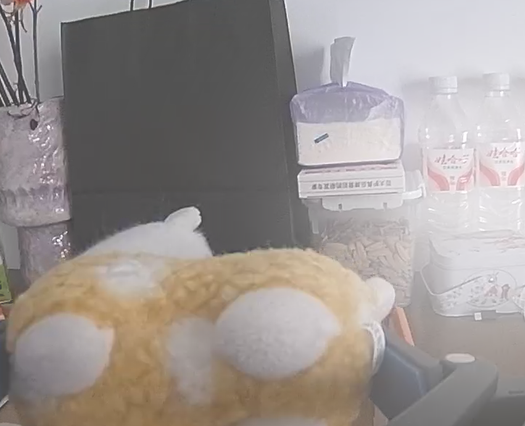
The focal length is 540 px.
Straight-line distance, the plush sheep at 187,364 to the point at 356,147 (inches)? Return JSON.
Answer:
{"value_in": 16.3}
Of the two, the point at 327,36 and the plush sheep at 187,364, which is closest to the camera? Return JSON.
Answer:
{"value": "plush sheep at 187,364"}
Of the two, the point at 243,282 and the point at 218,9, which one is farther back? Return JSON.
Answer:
{"value": "point at 218,9"}
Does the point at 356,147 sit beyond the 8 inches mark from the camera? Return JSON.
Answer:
{"value": true}
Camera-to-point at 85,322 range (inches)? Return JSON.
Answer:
{"value_in": 4.0}
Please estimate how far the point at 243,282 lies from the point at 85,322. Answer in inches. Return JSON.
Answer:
{"value_in": 1.3}
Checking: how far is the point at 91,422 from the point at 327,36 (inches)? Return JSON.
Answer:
{"value_in": 22.4}
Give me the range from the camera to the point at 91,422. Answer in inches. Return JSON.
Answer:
{"value_in": 3.9}
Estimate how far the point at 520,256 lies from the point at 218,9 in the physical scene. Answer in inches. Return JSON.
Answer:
{"value_in": 15.2}
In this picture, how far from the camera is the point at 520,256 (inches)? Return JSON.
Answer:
{"value_in": 19.2}
